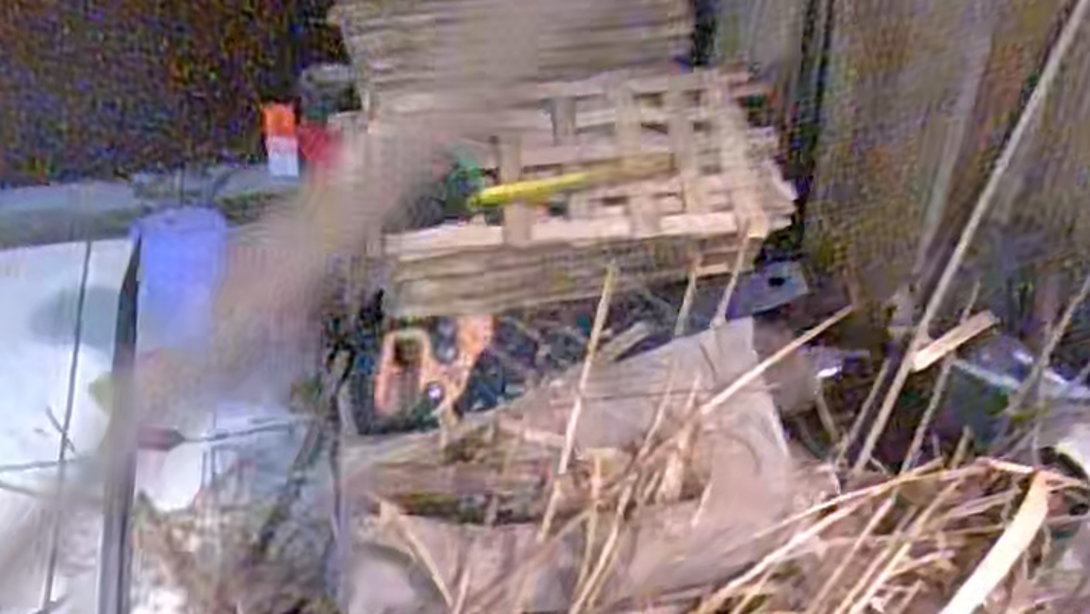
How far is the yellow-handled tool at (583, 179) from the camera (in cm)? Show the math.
Opposite edges: (467, 205), (673, 163)
True size across the line of sight: about 21.0 cm
Size in pixels = sqrt((673 - 467)^2 + (205 - 163)^2) = 210 px
Focal length: about 1100 px
Depth = focal length * true size / size in pixels = 1100 * 21.0 / 210 = 110.0 cm
